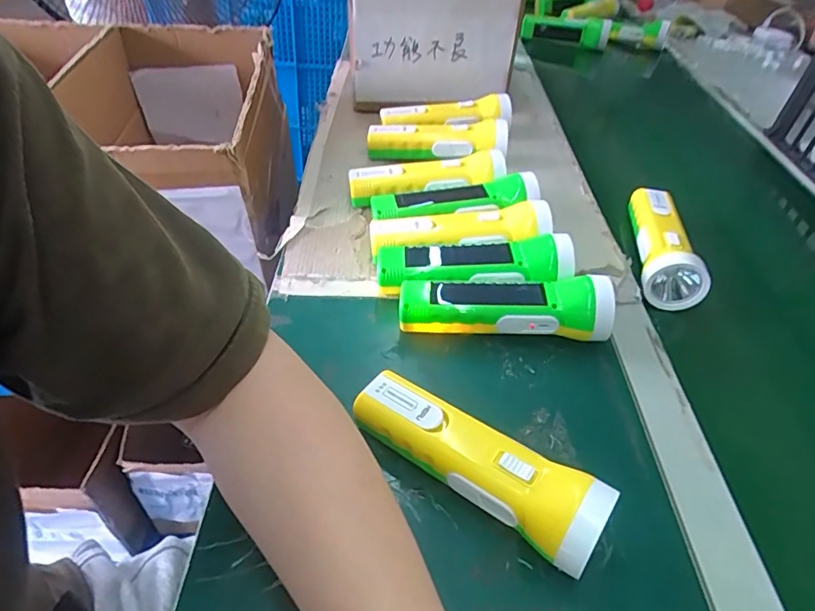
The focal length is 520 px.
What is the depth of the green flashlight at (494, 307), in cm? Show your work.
Opposite edges: (399, 307), (615, 307)
True size: about 17.7 cm
Size in pixels = 615 - 399 = 216 px
Depth = focal length * true size / size in pixels = 520 * 17.7 / 216 = 42.6 cm
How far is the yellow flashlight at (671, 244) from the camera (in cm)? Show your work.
Opposite edges: (657, 189), (679, 311)
True size: about 12.4 cm
Size in pixels = sqrt((679 - 657)^2 + (311 - 189)^2) = 124 px
Depth = focal length * true size / size in pixels = 520 * 12.4 / 124 = 52.0 cm
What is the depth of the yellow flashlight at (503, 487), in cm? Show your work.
Opposite edges: (356, 397), (599, 537)
True size: about 17.5 cm
Size in pixels = sqrt((599 - 356)^2 + (537 - 397)^2) = 280 px
Depth = focal length * true size / size in pixels = 520 * 17.5 / 280 = 32.5 cm
